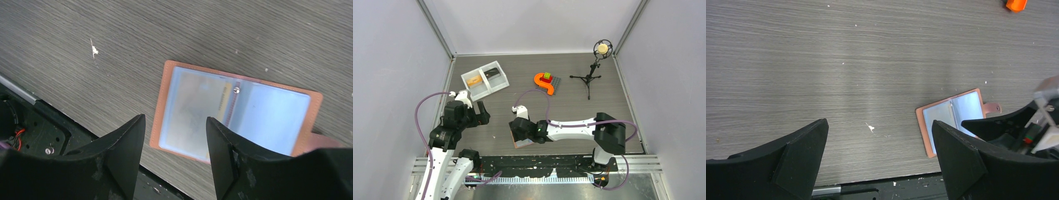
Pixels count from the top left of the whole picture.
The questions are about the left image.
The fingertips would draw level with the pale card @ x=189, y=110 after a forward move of 3.4 cm.
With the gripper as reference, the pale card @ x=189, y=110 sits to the right.
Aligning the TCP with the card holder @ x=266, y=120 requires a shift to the right.
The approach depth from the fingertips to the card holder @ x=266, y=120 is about 1.7 cm.
